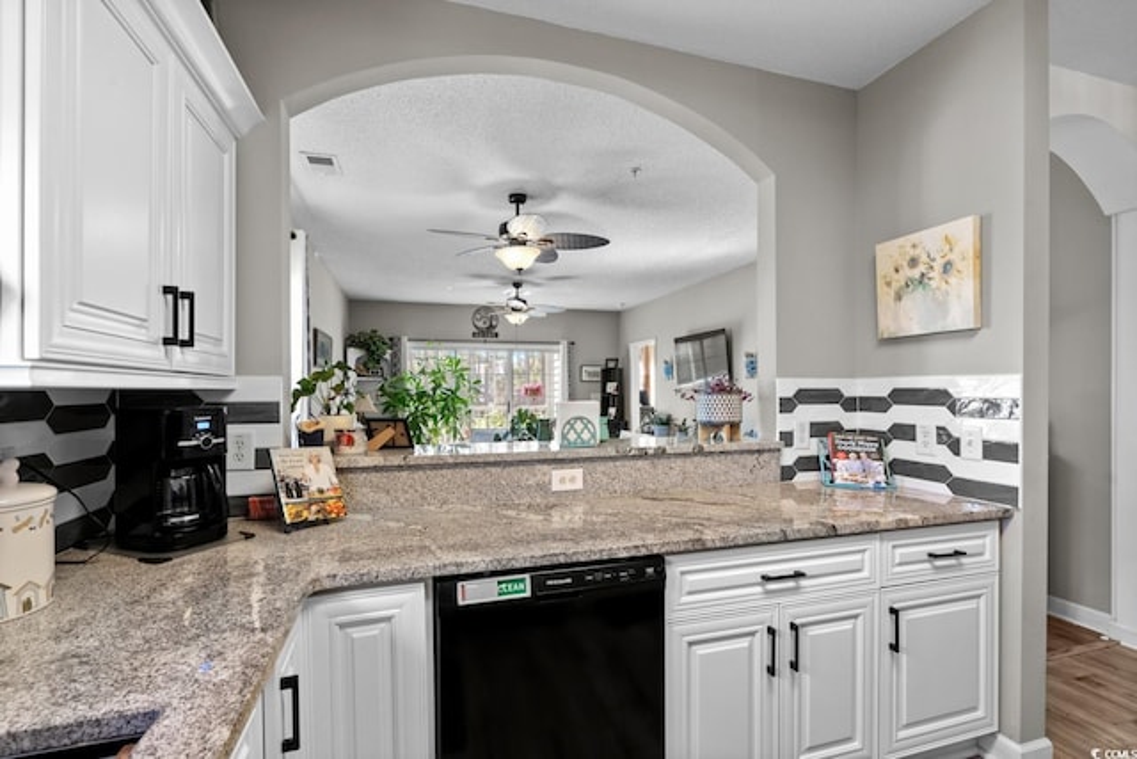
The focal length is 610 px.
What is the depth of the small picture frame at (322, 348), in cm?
569.9
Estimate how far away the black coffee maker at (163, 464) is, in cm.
151.0
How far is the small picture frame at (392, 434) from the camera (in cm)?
220.5
